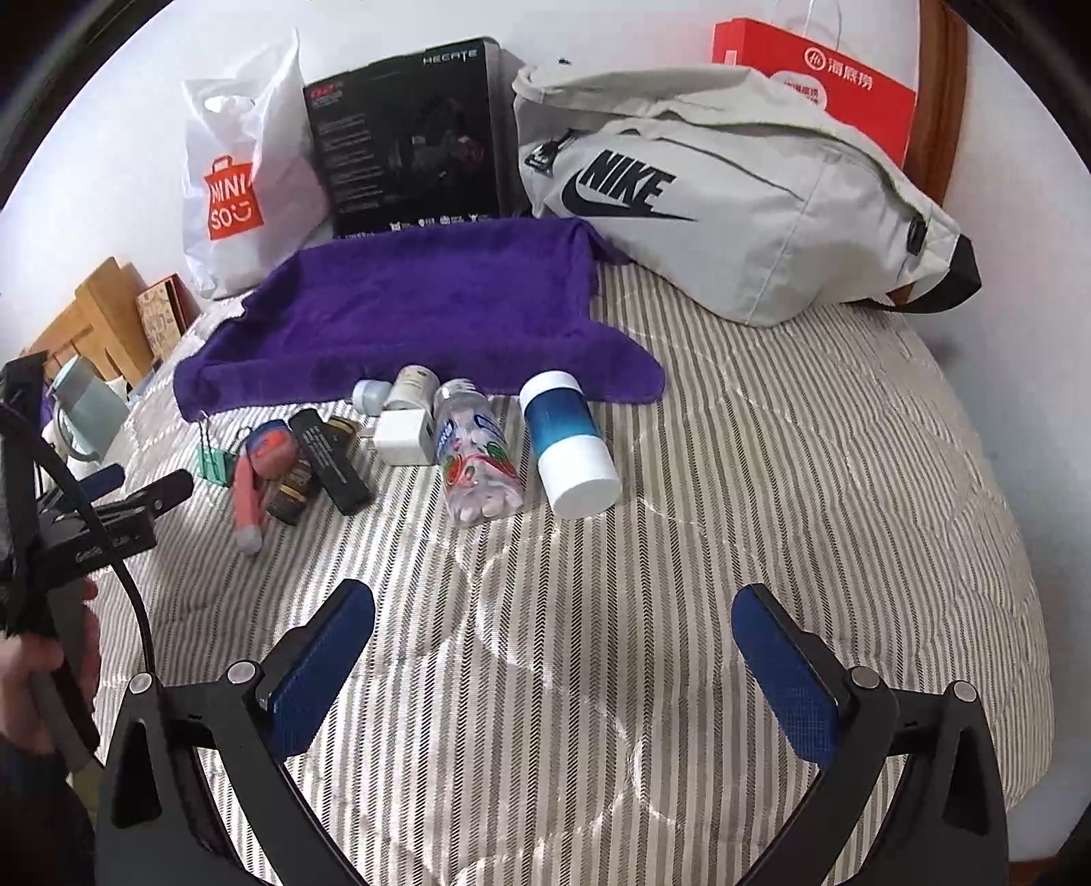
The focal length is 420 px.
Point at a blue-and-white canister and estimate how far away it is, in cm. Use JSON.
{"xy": [581, 481], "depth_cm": 18.8}
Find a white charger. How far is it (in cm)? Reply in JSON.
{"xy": [403, 432], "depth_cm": 21.9}
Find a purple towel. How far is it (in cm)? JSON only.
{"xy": [486, 302], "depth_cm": 32.4}
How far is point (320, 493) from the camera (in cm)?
22.7
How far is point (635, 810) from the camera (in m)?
0.127
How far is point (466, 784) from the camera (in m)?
0.136
